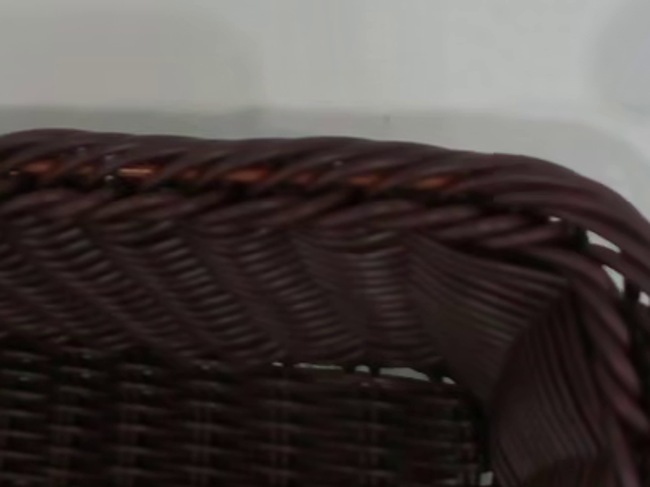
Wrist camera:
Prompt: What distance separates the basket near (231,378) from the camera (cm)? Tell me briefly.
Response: The depth at the basket near (231,378) is 27.0 cm.

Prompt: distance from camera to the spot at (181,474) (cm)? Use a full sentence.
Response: Along the camera's viewing axis, the spot at (181,474) is 26.5 cm out.

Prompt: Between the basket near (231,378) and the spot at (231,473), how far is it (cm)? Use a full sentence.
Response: The distance separating the spot at (231,473) and the basket near (231,378) is roughly 2.6 cm.

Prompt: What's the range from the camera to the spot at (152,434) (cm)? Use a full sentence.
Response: Seen from the camera, the spot at (152,434) lies at a depth of 26.8 cm.

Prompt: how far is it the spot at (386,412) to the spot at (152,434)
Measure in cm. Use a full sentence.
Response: The 3D distance between the spot at (386,412) and the spot at (152,434) comes to 6.5 cm.

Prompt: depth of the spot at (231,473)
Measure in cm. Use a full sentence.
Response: The range from the camera to the spot at (231,473) is 26.4 cm.

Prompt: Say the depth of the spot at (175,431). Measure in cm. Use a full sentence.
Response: The image puts the spot at (175,431) at a depth of 26.8 cm.

